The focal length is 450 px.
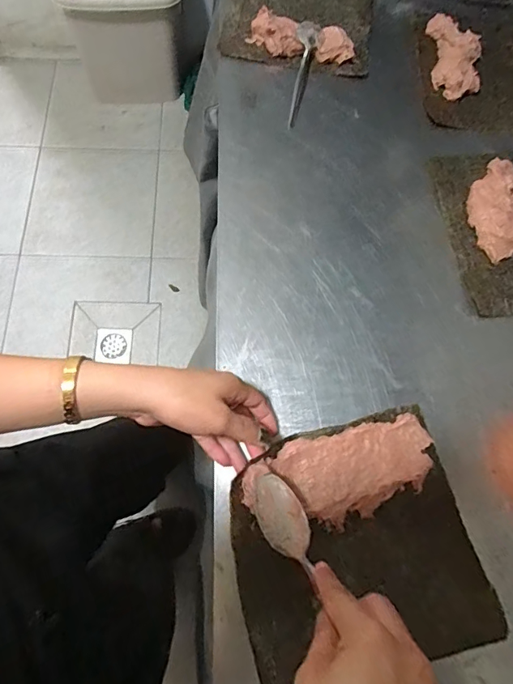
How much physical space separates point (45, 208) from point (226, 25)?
1035 millimetres

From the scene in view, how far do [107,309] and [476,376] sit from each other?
1.070 m

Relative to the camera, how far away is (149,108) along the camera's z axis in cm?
146.8

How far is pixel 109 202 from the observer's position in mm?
1401

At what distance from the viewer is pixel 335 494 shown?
433mm

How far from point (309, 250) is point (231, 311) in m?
0.113

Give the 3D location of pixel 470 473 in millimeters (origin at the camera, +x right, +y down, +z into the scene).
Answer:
(194, 115, 465)

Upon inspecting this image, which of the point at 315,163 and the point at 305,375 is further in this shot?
the point at 315,163

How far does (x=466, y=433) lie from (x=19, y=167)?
153.2cm

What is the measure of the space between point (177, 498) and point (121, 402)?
905mm

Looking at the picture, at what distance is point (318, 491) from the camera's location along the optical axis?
0.433 m

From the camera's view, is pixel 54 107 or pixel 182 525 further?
pixel 54 107

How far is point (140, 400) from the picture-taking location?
343 mm

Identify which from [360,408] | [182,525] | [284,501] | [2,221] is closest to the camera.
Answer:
[284,501]

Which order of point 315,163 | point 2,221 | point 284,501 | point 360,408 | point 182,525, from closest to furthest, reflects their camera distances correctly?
point 284,501 < point 360,408 < point 315,163 < point 182,525 < point 2,221

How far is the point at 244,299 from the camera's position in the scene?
48.1cm

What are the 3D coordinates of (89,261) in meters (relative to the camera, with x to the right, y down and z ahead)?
(-0.519, -0.249, 1.344)

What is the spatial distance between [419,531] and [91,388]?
311 millimetres

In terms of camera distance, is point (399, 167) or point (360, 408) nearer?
point (360, 408)

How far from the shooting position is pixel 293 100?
53.7 centimetres

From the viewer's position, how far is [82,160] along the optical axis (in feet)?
4.666

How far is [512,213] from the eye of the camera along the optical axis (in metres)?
0.495

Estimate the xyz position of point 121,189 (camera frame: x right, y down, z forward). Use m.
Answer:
(-0.446, -0.504, 1.407)
